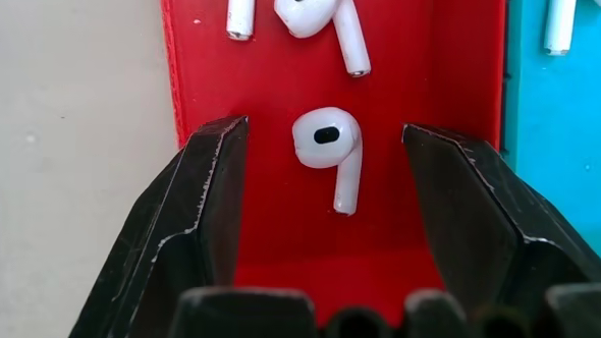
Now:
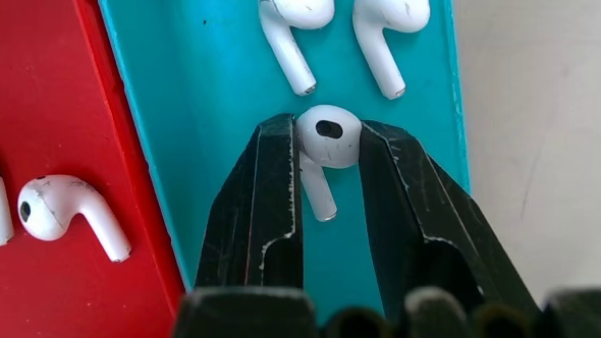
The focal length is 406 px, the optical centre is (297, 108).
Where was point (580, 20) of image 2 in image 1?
out of view
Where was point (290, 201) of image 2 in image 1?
on the gripper
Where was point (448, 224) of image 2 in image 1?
on the gripper
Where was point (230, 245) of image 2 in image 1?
on the gripper
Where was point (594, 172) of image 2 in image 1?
out of view
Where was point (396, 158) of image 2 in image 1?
on the gripper
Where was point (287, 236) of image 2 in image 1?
on the gripper
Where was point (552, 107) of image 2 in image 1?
out of view
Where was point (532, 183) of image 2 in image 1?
out of view
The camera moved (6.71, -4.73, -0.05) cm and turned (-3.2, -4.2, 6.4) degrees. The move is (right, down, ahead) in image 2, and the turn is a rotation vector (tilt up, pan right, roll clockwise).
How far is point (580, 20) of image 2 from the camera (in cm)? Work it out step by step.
Same point in image 1: out of view, so can't triangulate
Depth by eye ≈ 10.6 cm
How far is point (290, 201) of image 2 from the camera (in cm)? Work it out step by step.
Same point in image 1: it moves with the camera, so can't triangulate
Depth by eye ≈ 6.6 cm
